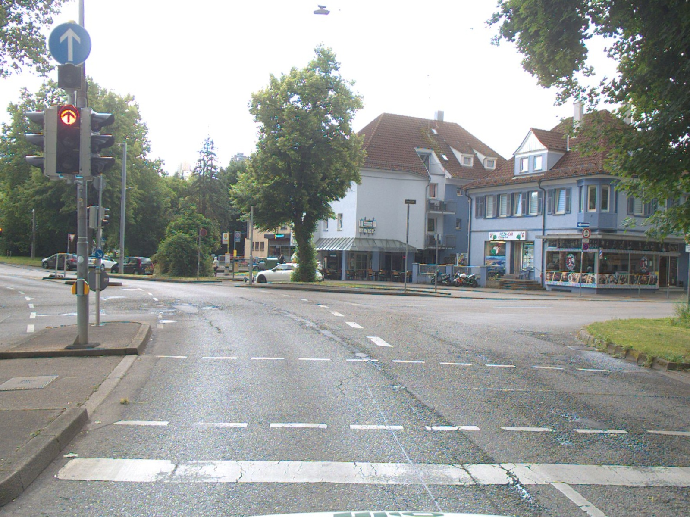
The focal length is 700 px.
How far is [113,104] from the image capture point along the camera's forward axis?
70252 mm

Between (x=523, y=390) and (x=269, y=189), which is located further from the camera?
(x=269, y=189)

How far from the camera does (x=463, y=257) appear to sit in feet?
176

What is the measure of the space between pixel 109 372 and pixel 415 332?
24.6 ft

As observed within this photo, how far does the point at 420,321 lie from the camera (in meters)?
17.6

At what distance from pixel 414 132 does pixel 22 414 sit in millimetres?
59424

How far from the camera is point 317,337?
12915 mm

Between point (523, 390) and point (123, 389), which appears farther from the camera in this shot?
point (523, 390)

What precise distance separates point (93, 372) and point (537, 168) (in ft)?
145

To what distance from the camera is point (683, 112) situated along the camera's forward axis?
48.9 ft

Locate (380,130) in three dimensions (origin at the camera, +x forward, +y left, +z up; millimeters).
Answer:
(61578, -3148, 10791)

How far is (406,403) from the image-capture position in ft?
24.1

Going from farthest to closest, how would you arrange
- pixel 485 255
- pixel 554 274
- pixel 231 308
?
1. pixel 485 255
2. pixel 554 274
3. pixel 231 308

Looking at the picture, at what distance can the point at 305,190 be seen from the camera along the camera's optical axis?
37.7m

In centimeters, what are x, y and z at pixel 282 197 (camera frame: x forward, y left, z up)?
(3717, 333, 308)

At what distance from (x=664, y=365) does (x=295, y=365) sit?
5.67m

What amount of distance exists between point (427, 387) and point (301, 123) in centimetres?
2665

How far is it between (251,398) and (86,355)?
3838 mm

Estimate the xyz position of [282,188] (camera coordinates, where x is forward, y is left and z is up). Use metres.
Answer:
(37.58, 3.37, 3.60)

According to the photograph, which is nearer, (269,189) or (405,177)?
(269,189)

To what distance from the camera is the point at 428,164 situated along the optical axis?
206 feet

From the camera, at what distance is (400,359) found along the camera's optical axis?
1046 centimetres

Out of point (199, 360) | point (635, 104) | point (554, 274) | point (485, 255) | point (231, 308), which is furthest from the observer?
point (485, 255)
